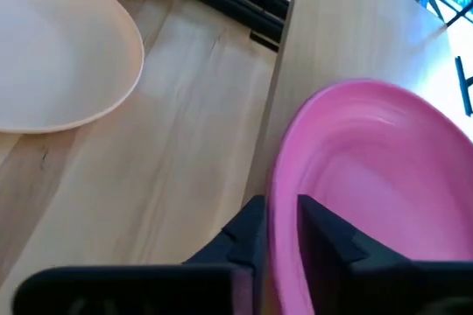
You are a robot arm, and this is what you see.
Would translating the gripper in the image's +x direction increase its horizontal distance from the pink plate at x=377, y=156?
no

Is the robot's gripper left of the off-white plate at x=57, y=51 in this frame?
no

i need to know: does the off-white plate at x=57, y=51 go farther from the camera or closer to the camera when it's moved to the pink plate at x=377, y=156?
closer

